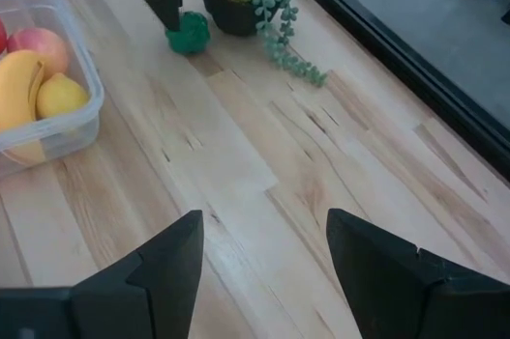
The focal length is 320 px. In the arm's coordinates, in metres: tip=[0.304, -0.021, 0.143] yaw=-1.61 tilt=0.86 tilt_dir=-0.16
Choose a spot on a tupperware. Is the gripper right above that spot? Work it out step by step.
Tupperware: pixel (74, 117)
Spot straight below the gripper: (220, 285)
Offset right in the picture ≈ -0.118 m
Offset up in the picture ≈ 0.105 m
Picture right, in the arm's axes = (cos(yaw), sin(yaw)) = (cos(-1.61), sin(-1.61)) = (-0.039, -0.999)
Picture up, in the arm's axes = (-sin(yaw), cos(yaw)) = (0.999, -0.039)
Move = offset right × picture right + offset up × picture up = -0.118 × (-0.039, -0.999) + 0.105 × (0.999, -0.039) = (0.109, 0.114) m
Target = tip + move = (0.304, -0.021) + (0.109, 0.114) = (0.413, 0.093) m
Distance to move = √(0.109² + 0.114²) = 0.158 m
Lined up (within 0.02 m)? 0.158 ≥ 0.02, so no
